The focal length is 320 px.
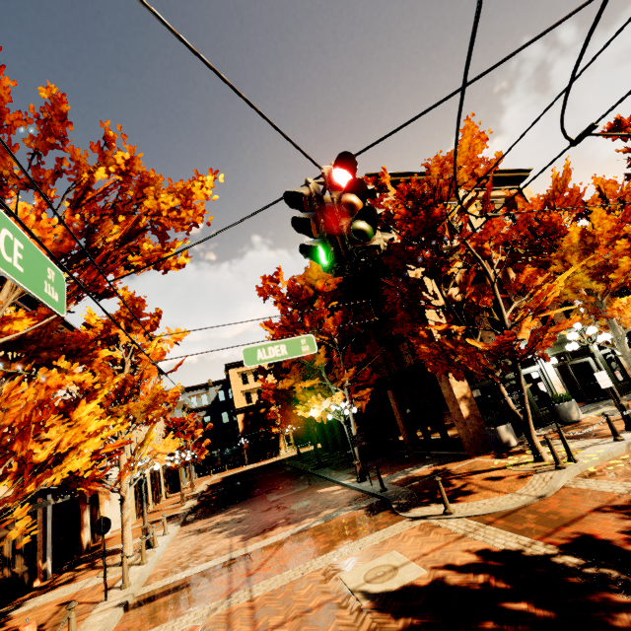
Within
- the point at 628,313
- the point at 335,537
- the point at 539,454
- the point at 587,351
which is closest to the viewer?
the point at 335,537

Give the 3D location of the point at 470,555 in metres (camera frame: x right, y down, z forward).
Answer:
(2.91, 4.50, 5.91)

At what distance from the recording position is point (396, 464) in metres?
15.4

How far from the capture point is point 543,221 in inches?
514

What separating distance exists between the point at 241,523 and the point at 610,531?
1251 centimetres

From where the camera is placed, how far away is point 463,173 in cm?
1045

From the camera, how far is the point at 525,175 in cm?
1989

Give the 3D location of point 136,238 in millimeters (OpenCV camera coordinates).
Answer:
(-4626, -2001, 8156)

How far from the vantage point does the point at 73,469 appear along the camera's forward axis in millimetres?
5844

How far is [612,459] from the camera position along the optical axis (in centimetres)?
855

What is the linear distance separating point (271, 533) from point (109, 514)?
1663 centimetres

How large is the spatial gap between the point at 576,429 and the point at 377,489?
8174 millimetres

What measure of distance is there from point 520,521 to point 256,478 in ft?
79.9

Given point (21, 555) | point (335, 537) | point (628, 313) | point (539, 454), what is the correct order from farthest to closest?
1. point (21, 555)
2. point (628, 313)
3. point (539, 454)
4. point (335, 537)

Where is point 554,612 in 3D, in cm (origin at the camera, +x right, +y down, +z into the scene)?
(308, 382, 406)

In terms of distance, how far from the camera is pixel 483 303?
1181cm

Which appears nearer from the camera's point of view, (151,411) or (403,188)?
(403,188)

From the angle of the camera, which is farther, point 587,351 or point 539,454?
point 587,351

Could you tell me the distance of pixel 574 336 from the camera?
1085 centimetres

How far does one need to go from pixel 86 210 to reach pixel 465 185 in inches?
434

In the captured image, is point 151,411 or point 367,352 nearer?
point 151,411

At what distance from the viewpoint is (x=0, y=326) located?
7.58m

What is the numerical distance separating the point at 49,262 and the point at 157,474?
107 ft
